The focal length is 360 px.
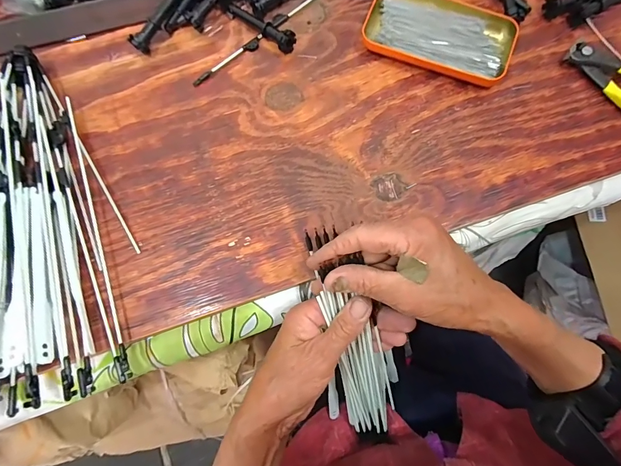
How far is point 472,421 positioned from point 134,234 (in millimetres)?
397

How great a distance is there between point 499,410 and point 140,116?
50.4 centimetres

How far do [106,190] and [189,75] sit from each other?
139 mm

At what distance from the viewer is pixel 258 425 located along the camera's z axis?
272 mm

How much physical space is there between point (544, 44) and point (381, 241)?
0.298 meters

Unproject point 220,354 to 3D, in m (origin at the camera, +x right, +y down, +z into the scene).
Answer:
(-0.126, 0.173, 0.526)

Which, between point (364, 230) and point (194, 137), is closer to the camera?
point (364, 230)

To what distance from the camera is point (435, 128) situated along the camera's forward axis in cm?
34.1

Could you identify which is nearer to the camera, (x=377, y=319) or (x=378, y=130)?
(x=377, y=319)

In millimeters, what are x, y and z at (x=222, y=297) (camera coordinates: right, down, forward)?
(-76, 56, 323)

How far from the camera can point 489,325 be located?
0.247 meters

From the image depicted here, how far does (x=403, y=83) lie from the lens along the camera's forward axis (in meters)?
0.357

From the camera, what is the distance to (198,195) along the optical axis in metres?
0.345

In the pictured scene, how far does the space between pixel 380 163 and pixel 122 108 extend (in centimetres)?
26.0

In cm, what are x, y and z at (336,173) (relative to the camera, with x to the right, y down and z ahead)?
(2.5, -5.6, 33.9)

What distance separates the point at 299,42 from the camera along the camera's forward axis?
1.227 ft

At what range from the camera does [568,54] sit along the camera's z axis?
340 millimetres

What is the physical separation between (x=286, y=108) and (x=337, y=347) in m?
0.229

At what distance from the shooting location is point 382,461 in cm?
37.7

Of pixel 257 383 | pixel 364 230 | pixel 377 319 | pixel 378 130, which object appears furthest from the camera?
pixel 378 130

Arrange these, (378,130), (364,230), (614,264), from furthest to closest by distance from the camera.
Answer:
(614,264), (378,130), (364,230)

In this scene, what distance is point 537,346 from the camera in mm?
251

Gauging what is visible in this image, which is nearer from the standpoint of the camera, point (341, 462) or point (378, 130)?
point (378, 130)
